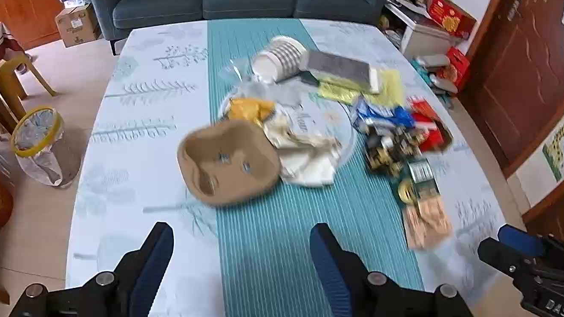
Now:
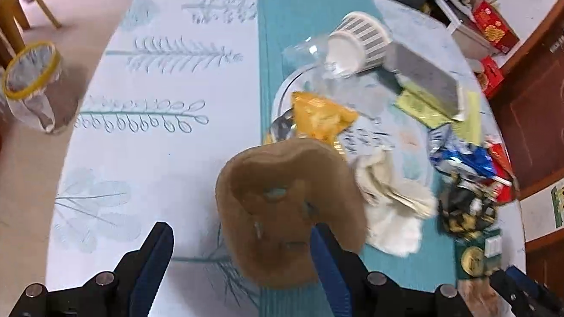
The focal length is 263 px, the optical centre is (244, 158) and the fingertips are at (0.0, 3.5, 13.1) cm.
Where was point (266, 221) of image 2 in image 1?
[217, 177]
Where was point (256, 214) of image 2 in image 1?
[209, 173]
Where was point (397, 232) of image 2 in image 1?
[313, 170]
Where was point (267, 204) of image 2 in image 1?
[217, 168]
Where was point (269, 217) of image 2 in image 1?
[219, 175]
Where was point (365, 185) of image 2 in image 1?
[271, 136]
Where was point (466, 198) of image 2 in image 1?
[379, 140]
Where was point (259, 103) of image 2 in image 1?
[209, 111]
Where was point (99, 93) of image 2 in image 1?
[103, 121]
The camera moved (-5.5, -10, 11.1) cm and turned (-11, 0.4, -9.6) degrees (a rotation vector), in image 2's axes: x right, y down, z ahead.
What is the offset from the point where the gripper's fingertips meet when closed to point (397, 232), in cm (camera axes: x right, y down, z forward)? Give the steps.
Same point in image 1: (313, 170)
Lens distortion: too large to triangulate
Depth ≈ 20.9 cm
Right of the camera ≈ 14.4 cm
Down from the camera ≈ 6.9 cm
Offset = (right, down, depth) - fingertips = (14.4, 6.9, 20.9) - (0.0, 3.5, 13.1) = (14.4, 3.4, 7.8) cm
If I closed now, would that point be between the fingertips? no
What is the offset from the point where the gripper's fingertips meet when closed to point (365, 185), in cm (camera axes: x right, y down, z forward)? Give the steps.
Same point in image 1: (271, 136)
Lens distortion: small
With the camera's turn undone = (271, 136) rotated by (11, -0.4, 9.6) degrees = (278, 89)
Shift in y = 89 - 185 = -96 px
Pixels from centre = 89 - 158 = -69 px
Depth = (focal length · move down - pixels from centre · move ahead) / shift = (263 · (-10) - (-69) · 11.1) / (-96) = (-2630 - (-765.9)) / (-96) = -1864.1 / (-96) = 19.4 cm
Right of the camera ≈ 9.7 cm
Down from the camera ≈ 2.1 cm
Offset = (right, down, depth) - fingertips = (9.7, 2.1, 19.4) - (0.0, 3.5, 13.1) = (9.7, -1.4, 6.3) cm
If I closed now, would that point be between the fingertips? no
